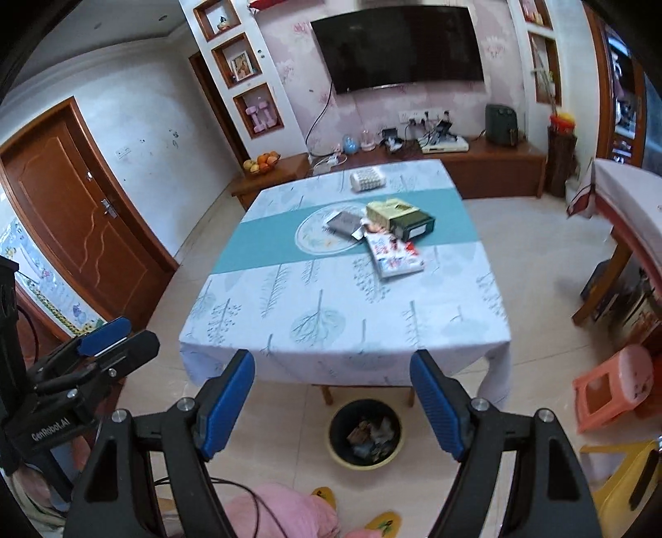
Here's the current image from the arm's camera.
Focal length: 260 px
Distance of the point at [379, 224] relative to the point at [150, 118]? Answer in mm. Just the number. 2763
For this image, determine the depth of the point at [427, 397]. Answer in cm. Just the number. 9.2
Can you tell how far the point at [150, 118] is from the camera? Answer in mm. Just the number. 1660
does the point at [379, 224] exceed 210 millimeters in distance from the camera yes
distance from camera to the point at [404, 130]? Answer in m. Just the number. 1.576
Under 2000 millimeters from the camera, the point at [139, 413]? yes
